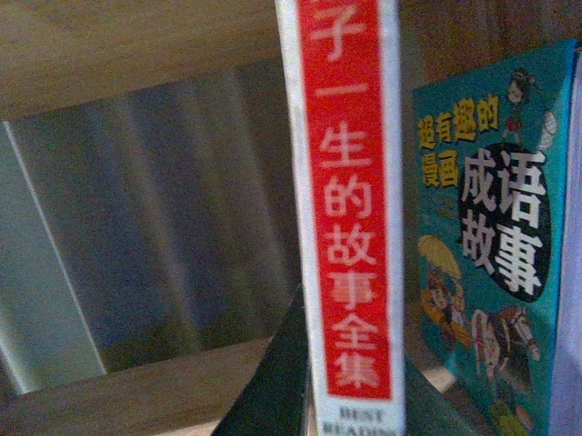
Where in the image can you see the teal-covered book? -> 496,245
